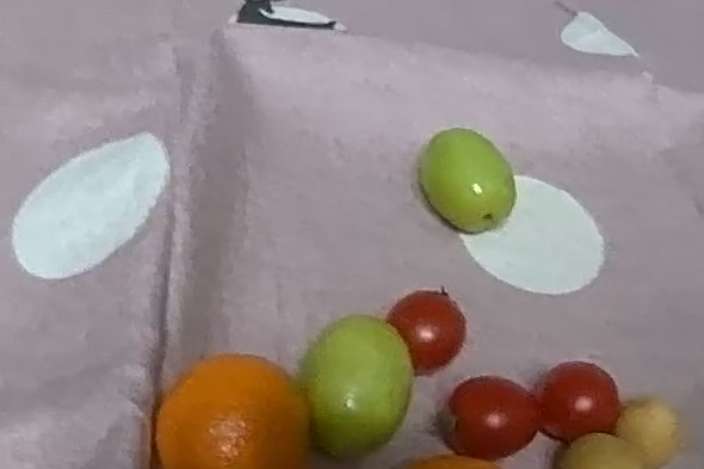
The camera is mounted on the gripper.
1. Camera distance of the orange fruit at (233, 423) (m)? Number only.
0.189
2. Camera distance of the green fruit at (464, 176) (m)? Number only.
0.292
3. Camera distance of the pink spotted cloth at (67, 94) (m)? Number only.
0.310
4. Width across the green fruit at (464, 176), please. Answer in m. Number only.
0.045
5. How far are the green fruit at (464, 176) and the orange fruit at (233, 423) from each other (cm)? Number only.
15.1
